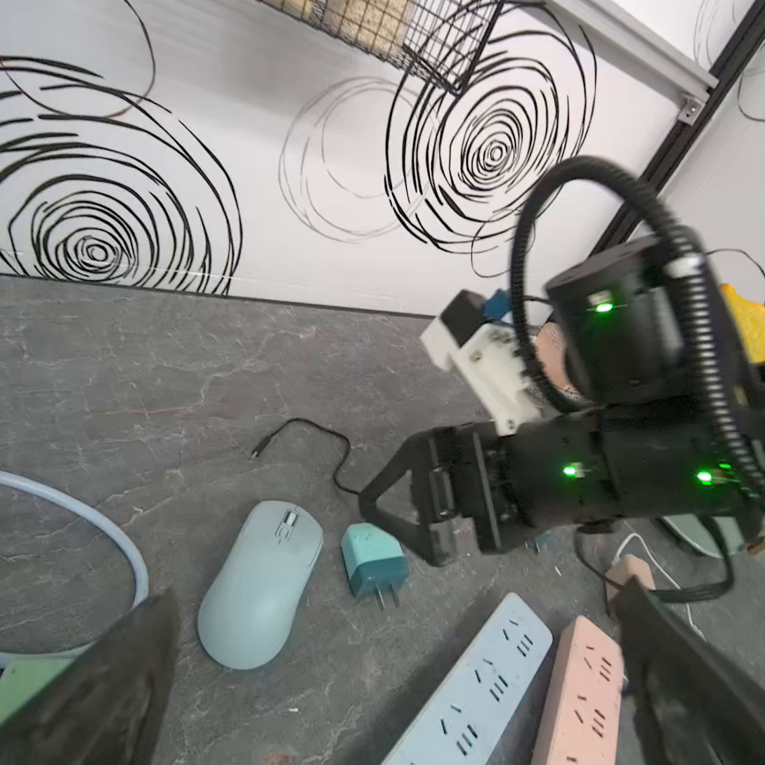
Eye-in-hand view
Question: Need to know: does aligning with the teal charger adapter require a leftward move of the jaws?
Answer: Yes

Question: Is the pale blue wireless mouse on the gripper's right or left side?
Answer: Left

Question: What is the remaining forward travel for the fingers to reach the pale blue wireless mouse?
Answer: 13.6 centimetres

Question: Along the direction of approach, how far does the teal charger adapter lie ahead of the tips?
Answer: 19.4 centimetres

